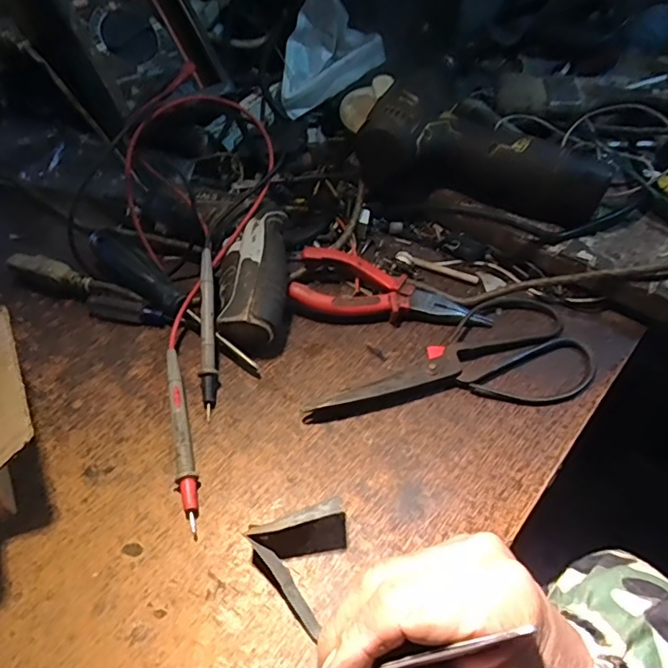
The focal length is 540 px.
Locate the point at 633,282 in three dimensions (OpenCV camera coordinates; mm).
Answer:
(220, -38, 399)

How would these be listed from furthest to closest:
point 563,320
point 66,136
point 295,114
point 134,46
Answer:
point 295,114 > point 66,136 > point 134,46 > point 563,320

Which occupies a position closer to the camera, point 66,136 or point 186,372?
point 186,372

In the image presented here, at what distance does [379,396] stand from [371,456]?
39 mm

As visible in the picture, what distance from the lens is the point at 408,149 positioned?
1.401ft

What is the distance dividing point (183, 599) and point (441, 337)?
0.238 metres

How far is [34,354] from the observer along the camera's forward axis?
37.4cm

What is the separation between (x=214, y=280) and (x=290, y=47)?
0.318 m

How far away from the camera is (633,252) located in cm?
42.3

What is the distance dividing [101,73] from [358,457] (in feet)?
1.192

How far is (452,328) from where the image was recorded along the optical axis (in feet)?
1.322

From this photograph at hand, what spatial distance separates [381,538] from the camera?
30.2 cm

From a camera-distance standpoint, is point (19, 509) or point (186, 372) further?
point (186, 372)

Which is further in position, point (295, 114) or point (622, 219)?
point (295, 114)

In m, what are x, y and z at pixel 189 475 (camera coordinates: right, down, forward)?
(-0.082, 0.081, 0.309)

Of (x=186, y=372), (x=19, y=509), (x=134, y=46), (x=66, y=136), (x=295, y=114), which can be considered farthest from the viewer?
(x=295, y=114)

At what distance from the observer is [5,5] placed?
1.515 ft

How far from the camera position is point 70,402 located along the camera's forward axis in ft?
1.150

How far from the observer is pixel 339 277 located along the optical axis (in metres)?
0.431

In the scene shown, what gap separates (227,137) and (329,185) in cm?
11.3

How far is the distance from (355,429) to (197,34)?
14.64 inches

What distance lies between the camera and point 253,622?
0.271 metres

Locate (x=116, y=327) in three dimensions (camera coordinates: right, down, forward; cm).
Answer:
(-15.7, -0.4, 39.3)
